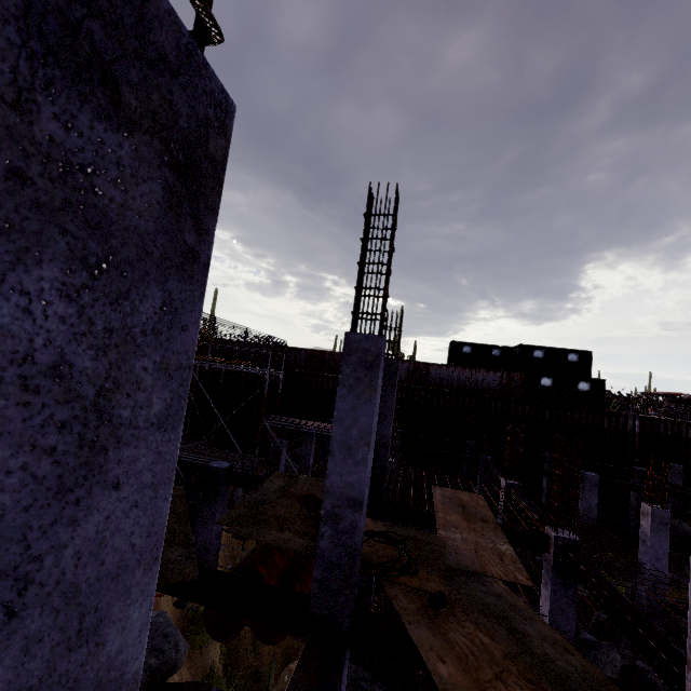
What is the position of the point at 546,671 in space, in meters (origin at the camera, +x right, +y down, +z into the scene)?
(2.61, 4.23, 4.48)

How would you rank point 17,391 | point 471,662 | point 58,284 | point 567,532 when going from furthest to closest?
1. point 567,532
2. point 471,662
3. point 58,284
4. point 17,391

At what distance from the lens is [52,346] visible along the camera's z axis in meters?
0.53

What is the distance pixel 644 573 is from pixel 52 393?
17280 mm

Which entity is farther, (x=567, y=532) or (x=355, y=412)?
(x=567, y=532)

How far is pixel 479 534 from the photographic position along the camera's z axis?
333 inches

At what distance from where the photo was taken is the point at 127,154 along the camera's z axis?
0.62 m

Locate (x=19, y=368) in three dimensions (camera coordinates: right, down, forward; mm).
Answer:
(-463, 33, 491)

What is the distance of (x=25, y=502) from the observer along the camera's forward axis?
1.70 feet

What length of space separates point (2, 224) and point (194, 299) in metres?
0.41

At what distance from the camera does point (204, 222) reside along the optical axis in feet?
2.80

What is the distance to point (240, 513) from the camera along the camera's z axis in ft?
26.2

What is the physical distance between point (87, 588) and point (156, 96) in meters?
0.94

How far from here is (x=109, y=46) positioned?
0.57 metres

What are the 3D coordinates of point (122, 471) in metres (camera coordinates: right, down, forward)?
(-0.44, 0.25, 0.69)

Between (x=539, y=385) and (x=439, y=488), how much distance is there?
19.7 m

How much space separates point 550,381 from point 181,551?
30.8m

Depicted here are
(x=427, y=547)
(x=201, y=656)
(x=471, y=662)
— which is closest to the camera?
(x=471, y=662)

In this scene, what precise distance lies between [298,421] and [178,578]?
9.04 metres

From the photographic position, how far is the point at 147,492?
761 mm

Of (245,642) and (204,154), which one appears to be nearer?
(204,154)

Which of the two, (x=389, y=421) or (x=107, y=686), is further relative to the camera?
(x=389, y=421)

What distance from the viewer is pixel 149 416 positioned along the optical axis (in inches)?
29.2
